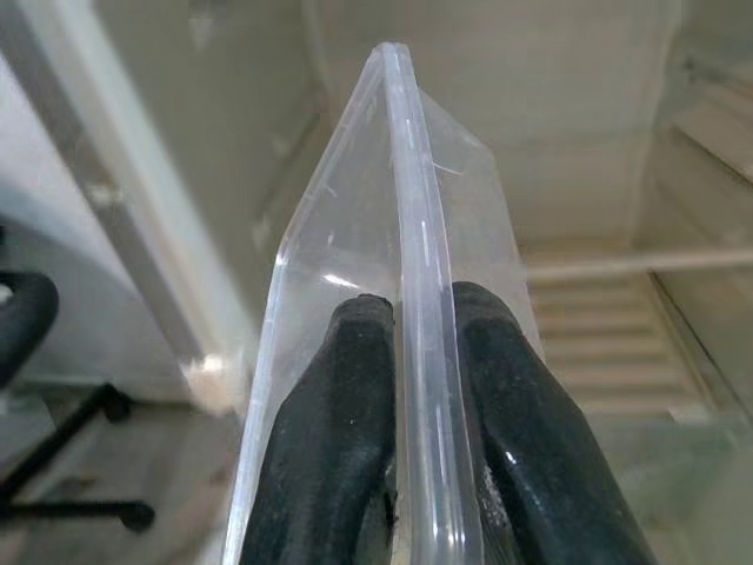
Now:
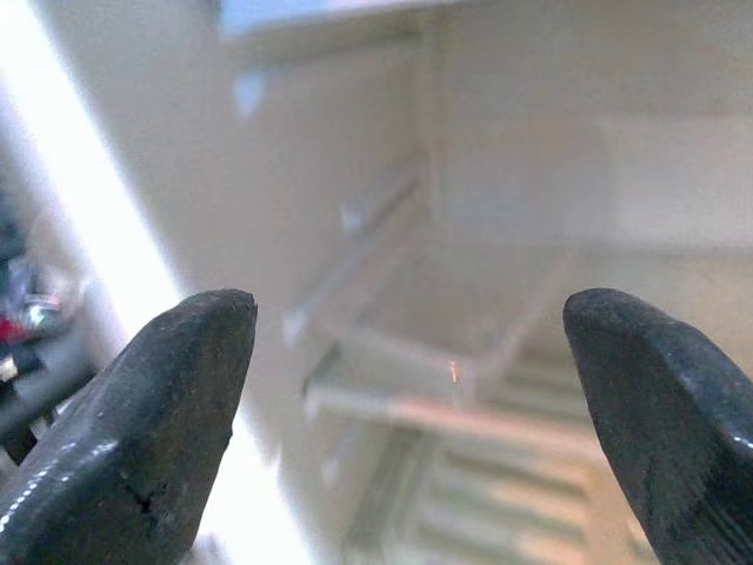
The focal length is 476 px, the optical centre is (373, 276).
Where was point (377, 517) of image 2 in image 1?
hidden
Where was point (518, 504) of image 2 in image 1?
hidden
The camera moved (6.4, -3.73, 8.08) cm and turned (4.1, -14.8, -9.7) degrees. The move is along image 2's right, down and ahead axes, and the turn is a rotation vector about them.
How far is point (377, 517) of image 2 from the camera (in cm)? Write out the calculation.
Same point in image 1: hidden, so can't triangulate
Depth by eye ≈ 37.3 cm
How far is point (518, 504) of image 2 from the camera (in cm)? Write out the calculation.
Same point in image 1: hidden, so can't triangulate
Depth by eye ≈ 36.1 cm
